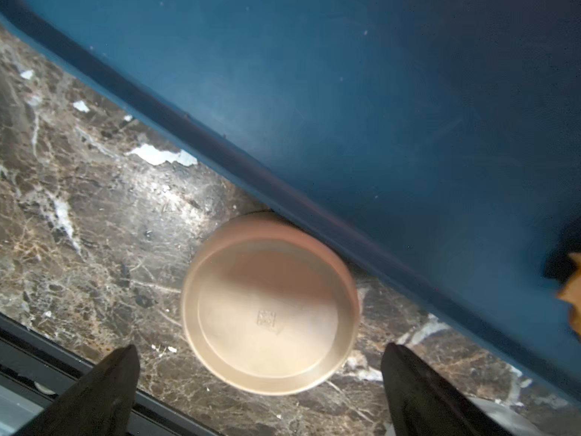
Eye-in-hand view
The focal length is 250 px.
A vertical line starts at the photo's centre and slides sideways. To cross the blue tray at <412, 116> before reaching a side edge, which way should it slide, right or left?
right
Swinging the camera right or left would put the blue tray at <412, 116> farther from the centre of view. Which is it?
left
